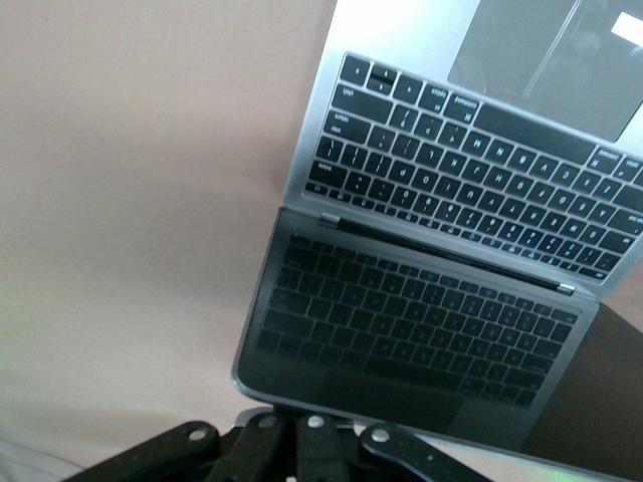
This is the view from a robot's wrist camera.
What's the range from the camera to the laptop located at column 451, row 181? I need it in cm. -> Roughly 29.4 centimeters from the viewpoint.
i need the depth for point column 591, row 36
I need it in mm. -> Estimated at 248 millimeters.
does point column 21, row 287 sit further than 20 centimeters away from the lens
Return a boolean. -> true
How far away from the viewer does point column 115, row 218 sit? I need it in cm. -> It's 31.8 centimeters away.
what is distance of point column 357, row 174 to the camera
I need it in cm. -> Maybe 29.3 centimeters.
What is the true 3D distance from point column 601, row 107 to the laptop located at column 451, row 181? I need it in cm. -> Close to 11.0 centimeters.
